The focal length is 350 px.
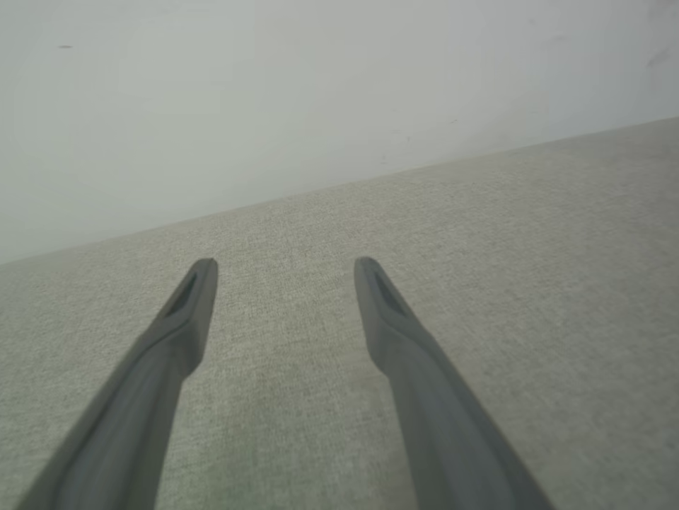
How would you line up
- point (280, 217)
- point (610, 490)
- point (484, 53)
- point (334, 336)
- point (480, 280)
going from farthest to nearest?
1. point (484, 53)
2. point (280, 217)
3. point (480, 280)
4. point (334, 336)
5. point (610, 490)

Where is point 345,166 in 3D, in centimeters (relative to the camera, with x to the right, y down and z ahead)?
(0.9, -13.3, 51.8)

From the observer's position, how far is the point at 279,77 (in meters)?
0.429

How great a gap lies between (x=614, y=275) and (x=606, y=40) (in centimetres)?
56.0

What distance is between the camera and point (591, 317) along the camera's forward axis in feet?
0.526

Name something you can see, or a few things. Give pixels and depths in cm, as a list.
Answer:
- pale wall (200, 107): 41.8 cm

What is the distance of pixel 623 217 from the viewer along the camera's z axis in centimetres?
22.2

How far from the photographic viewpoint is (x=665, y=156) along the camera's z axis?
0.980 feet

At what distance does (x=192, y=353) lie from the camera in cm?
8.2

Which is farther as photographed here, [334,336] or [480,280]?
[480,280]

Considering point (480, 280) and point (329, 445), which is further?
point (480, 280)

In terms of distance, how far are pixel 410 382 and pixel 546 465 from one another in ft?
0.257

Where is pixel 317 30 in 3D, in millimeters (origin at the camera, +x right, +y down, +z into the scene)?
(-27, -278, 415)

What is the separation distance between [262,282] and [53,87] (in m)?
0.394

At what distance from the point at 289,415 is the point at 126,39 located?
44.4 centimetres

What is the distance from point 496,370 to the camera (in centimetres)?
14.3

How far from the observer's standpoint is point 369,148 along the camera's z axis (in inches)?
20.29

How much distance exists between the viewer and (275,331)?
169 millimetres
